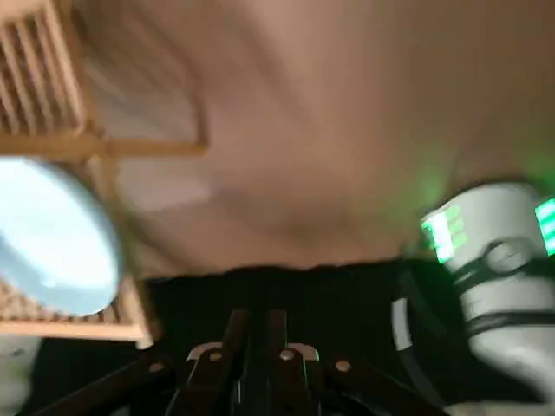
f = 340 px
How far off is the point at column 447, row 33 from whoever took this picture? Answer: 324mm.
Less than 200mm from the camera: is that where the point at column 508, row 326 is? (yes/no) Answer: No.
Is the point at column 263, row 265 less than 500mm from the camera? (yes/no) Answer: No.
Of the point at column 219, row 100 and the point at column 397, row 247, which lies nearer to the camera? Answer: The point at column 219, row 100.
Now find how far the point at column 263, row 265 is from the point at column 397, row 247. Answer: 332mm.
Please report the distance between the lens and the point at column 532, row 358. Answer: 386mm.
